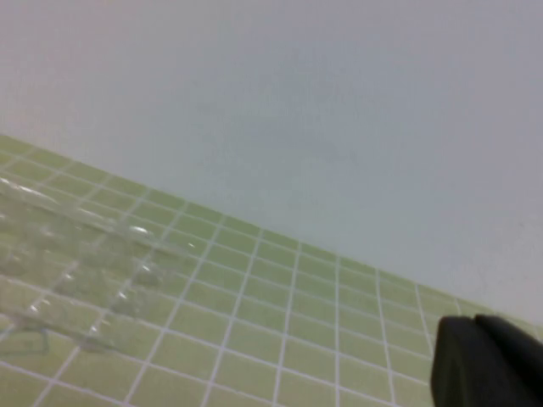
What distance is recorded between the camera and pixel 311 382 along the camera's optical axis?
0.406 meters

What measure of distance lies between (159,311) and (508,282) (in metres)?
0.411

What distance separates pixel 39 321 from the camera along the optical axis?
36.9cm

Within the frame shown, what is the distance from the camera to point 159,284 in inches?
17.84

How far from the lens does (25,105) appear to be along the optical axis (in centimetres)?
59.2

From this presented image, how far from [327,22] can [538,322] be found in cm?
43.2

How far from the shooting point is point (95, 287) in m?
0.421

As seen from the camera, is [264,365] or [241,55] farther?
[241,55]

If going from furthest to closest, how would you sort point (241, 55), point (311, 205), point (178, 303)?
point (311, 205) > point (241, 55) > point (178, 303)

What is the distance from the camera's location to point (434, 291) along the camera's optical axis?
61.3cm

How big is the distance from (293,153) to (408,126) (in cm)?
12.5

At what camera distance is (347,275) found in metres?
0.580

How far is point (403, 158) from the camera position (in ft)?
1.826

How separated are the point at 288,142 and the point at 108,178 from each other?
0.695 ft

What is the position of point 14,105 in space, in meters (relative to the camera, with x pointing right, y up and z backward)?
(-0.292, 0.125, -0.594)

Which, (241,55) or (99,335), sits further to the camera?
(241,55)

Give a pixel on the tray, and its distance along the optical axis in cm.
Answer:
(77, 255), 44.9 cm

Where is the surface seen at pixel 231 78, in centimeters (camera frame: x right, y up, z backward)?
(-4.1, 14.4, -54.4)
